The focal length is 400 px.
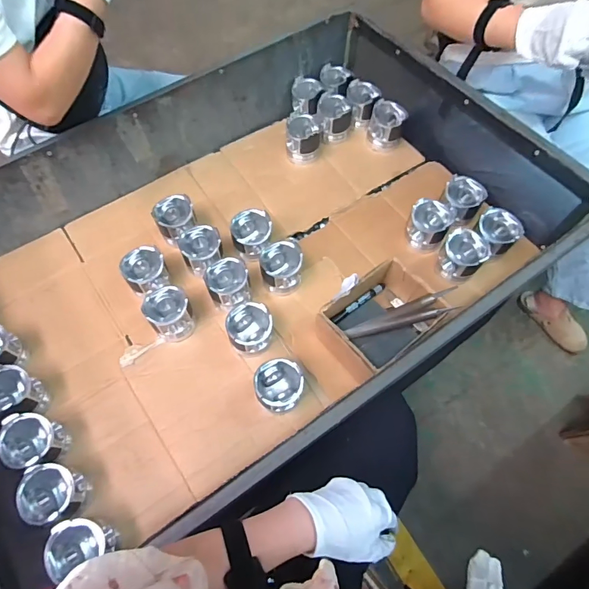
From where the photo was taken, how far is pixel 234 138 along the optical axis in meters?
1.014

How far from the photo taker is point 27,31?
662 millimetres

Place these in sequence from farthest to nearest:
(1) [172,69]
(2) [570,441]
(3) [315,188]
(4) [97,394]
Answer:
(1) [172,69] → (2) [570,441] → (3) [315,188] → (4) [97,394]

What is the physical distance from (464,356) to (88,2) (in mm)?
1252

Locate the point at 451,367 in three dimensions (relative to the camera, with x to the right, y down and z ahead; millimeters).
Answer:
(497, 236, 1269)

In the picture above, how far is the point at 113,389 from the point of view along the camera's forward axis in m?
0.713

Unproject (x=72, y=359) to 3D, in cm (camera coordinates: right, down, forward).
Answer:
(-42.2, 12.4, 72.9)

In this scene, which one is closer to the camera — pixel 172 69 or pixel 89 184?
pixel 89 184

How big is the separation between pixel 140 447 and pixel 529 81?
3.441ft

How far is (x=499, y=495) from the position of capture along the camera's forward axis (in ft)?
3.407

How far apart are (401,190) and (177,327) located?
0.599 m

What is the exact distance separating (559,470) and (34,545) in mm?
1221

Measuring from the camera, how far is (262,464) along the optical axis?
496 millimetres

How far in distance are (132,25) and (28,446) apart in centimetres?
235.0

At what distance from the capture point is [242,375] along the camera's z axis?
2.409 feet

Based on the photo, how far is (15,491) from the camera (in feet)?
1.817

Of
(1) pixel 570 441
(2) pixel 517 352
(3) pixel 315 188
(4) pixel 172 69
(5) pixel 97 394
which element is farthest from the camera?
(4) pixel 172 69

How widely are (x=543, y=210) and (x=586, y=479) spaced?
0.757 metres

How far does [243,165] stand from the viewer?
0.988 meters

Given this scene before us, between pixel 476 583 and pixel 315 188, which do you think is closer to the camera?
pixel 476 583

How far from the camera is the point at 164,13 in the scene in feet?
7.221

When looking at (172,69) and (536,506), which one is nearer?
(536,506)

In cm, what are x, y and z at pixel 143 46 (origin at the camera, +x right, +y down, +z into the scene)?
(-79.2, -128.2, 211.6)
